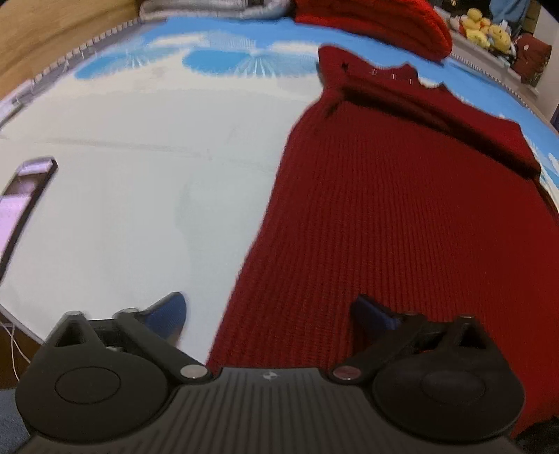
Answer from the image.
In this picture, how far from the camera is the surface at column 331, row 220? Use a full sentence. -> From the lens, the surface at column 331, row 220 is about 18.6 cm away.
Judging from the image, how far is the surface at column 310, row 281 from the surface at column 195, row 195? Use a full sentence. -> The surface at column 195, row 195 lies at a distance from the surface at column 310, row 281 of about 11.5 cm.
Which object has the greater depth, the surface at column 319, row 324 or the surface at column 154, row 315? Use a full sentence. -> Comparing how far the surface at column 319, row 324 and the surface at column 154, row 315 are from the camera, the farther is the surface at column 319, row 324.
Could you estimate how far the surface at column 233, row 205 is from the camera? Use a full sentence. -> The distance between the camera and the surface at column 233, row 205 comes out to 19.9 cm.
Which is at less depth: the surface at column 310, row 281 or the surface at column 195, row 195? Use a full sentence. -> When the surface at column 310, row 281 and the surface at column 195, row 195 are compared by distance to the camera, the closer is the surface at column 310, row 281.
